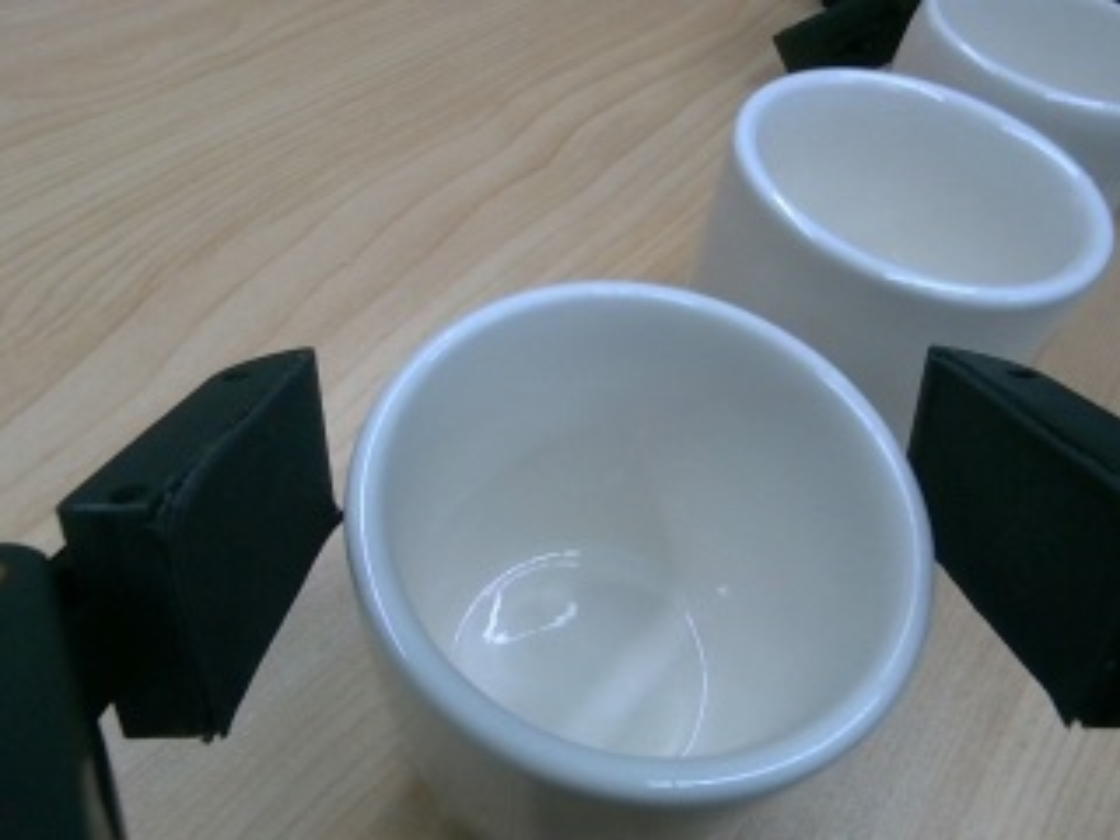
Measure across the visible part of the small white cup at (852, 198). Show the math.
Real size ≈ 6.1 cm
Endpoints: (741, 116), (1041, 339)
Size in the image = √((1041 - 741)² + (339 - 116)²) = 374 px
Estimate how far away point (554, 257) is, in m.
0.208
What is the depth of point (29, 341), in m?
0.171
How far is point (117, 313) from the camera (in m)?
0.178
